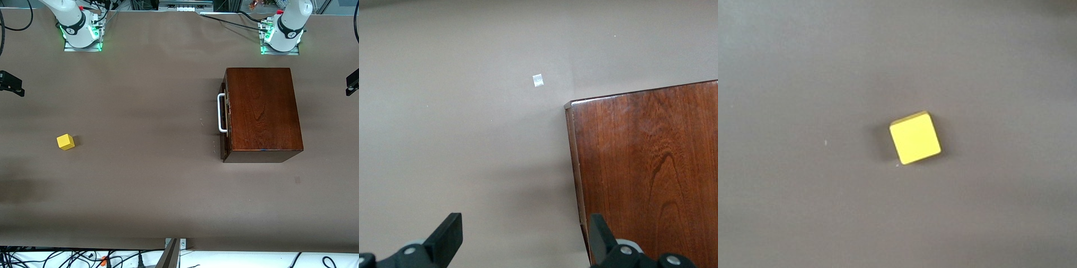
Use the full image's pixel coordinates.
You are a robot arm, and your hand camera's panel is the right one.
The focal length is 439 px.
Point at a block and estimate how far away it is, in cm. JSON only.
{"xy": [914, 137], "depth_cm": 52.5}
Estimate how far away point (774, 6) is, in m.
0.542
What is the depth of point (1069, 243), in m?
0.590
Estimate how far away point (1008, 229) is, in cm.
58.9
